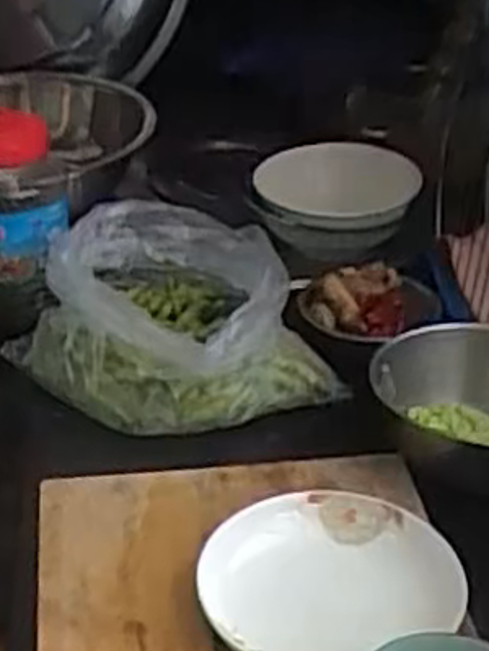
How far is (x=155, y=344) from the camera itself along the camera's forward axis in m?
0.846

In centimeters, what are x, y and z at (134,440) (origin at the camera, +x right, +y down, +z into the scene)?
(-9.6, 10.0, 91.8)

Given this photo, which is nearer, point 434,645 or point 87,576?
point 434,645

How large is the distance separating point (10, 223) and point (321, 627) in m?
0.502

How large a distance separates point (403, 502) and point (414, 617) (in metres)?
0.123

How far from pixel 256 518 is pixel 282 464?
4.06 inches

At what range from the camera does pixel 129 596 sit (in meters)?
0.707

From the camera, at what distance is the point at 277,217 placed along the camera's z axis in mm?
1084

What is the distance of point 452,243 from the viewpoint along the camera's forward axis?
1.127 m

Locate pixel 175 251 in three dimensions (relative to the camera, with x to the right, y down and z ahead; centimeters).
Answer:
(-6.5, -6.8, 101.0)

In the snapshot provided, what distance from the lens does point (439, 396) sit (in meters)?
0.902

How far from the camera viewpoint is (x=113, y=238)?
995mm

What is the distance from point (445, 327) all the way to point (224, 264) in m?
0.211

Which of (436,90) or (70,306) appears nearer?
(70,306)

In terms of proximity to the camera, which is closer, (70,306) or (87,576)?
(87,576)

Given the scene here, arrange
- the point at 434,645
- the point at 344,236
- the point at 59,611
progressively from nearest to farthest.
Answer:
the point at 434,645 → the point at 59,611 → the point at 344,236

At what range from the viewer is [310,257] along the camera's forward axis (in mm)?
1125

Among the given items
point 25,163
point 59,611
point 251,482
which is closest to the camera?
point 59,611

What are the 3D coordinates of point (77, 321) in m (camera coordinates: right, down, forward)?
(-0.140, -0.003, 0.896)

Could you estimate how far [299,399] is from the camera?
0.927 m

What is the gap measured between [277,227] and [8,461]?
1.172ft

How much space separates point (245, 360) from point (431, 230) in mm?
423

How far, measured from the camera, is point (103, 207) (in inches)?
38.52
